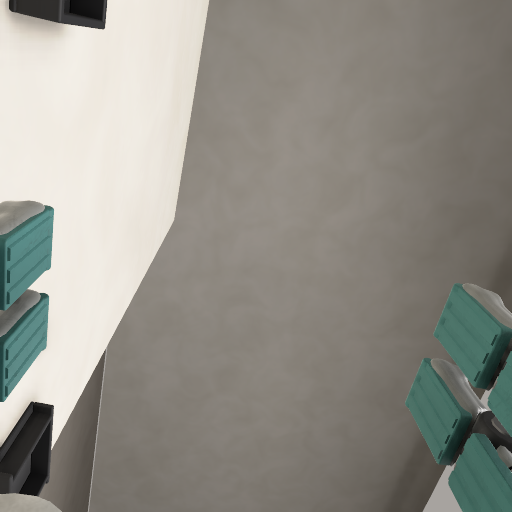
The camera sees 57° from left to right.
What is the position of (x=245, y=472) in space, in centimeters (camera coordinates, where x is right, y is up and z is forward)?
(-12.4, -254.8, 552.6)

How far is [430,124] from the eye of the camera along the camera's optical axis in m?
3.929

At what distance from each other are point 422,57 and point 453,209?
1337 mm

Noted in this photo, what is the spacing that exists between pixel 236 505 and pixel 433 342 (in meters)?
3.136

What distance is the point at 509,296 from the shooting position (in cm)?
455.7

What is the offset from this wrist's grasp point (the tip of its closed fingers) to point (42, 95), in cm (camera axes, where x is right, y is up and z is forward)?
(-17.6, 15.3, 24.6)

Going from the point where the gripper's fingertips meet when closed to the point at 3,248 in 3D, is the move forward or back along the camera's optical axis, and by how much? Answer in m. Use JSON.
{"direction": "back", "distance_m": 0.040}

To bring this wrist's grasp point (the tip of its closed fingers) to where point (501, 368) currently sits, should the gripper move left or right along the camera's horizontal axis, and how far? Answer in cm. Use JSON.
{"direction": "right", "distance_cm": 6.9}

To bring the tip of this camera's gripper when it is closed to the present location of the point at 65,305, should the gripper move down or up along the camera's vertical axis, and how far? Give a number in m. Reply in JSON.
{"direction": "down", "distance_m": 0.042}

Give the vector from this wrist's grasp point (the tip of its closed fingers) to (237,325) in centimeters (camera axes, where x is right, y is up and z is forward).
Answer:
(-18.4, -68.2, 458.2)

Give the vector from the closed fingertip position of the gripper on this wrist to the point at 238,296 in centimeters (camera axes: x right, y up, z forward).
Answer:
(-16.9, -37.8, 445.1)

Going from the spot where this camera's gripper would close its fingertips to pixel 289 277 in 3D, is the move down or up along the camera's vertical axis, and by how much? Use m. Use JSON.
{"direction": "down", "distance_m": 0.188}

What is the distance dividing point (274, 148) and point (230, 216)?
2.389 feet

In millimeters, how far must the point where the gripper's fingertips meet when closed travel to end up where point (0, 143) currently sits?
286

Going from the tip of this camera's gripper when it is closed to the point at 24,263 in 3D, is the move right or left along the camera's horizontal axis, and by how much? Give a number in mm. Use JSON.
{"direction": "left", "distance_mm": 55}

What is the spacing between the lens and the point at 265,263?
175.38 inches

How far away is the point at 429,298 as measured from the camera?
4.578 meters

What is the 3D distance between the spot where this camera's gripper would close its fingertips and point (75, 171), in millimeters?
427

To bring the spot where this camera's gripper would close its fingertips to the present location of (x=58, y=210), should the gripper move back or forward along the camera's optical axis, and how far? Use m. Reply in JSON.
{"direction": "forward", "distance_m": 0.338}

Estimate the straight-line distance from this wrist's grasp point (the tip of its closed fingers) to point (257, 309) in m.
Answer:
4.535
